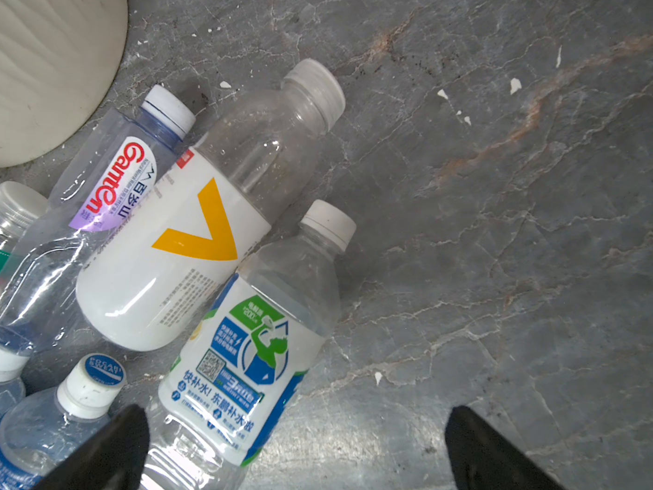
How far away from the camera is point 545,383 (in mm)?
205

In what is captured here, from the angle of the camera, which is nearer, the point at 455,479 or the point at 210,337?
the point at 455,479

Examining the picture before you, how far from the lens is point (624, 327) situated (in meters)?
0.207

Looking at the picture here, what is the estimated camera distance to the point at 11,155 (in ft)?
0.729

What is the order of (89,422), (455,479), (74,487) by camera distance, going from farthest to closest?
(89,422)
(455,479)
(74,487)

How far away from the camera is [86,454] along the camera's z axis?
64mm

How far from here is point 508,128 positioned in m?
0.222

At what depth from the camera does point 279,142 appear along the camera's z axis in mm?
179

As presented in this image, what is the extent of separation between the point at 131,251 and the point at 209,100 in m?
0.136

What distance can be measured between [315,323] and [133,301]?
0.094m

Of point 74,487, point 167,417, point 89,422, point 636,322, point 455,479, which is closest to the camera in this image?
point 74,487

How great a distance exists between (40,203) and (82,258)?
66 millimetres

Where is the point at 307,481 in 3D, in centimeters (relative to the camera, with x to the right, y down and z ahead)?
(-1.3, 14.4, 20.4)

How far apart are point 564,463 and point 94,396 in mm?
281

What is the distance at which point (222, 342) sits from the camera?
0.497 feet

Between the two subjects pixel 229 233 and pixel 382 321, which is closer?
pixel 229 233

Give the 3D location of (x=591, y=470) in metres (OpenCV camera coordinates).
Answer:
(0.154, 0.123, 0.200)

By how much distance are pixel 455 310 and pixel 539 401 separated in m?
0.068

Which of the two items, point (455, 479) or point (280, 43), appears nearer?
point (455, 479)

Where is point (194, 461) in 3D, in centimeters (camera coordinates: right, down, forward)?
(-6.4, 9.8, 14.7)

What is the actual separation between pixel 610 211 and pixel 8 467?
0.375 metres

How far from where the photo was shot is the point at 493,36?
229mm

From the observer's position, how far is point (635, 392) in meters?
0.203
